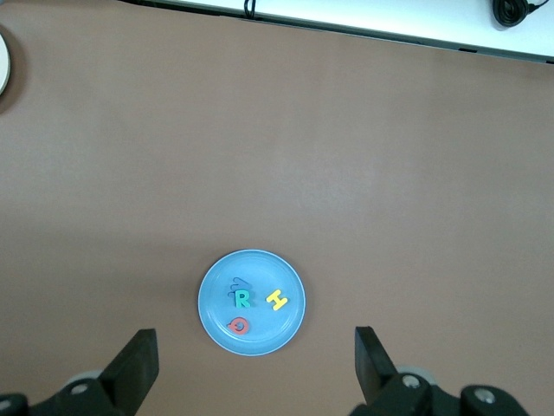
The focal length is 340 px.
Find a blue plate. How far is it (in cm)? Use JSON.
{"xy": [251, 296], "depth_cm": 63.5}
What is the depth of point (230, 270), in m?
0.634
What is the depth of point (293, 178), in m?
0.641
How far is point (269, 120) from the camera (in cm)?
64.1
